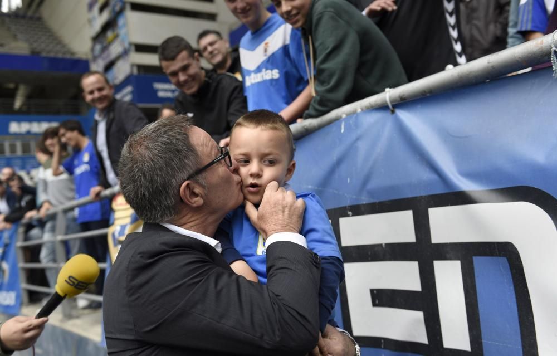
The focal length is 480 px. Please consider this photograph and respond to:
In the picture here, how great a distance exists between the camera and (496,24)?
271cm

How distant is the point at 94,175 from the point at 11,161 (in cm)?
1610

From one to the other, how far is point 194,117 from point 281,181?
1.98 m

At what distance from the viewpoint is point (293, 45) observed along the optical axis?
2.91 meters

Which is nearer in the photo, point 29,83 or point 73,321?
point 73,321

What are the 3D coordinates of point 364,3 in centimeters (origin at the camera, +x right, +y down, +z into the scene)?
(57, -115, 319)

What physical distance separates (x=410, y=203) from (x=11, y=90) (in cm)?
2942

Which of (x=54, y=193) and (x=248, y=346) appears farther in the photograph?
(x=54, y=193)

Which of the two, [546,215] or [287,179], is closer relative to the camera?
[546,215]

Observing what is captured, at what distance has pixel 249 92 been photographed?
10.6ft

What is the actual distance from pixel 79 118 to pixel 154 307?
863 inches

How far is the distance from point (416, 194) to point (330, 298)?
0.61 meters

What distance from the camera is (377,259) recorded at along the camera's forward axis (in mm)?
1888

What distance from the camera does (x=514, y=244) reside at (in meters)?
1.46

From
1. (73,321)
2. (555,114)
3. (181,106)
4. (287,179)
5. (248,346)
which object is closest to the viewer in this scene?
(248,346)

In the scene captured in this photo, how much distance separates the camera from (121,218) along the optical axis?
3785 mm

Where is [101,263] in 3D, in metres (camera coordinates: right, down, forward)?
(-1.81, 0.87, 4.96)

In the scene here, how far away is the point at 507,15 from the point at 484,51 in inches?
8.6

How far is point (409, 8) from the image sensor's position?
9.72ft

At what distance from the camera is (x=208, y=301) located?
119cm

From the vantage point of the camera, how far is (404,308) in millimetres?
1781

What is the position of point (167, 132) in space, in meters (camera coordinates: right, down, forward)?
(-0.31, -0.13, 1.36)

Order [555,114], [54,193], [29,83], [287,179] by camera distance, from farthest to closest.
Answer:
[29,83] > [54,193] > [287,179] > [555,114]
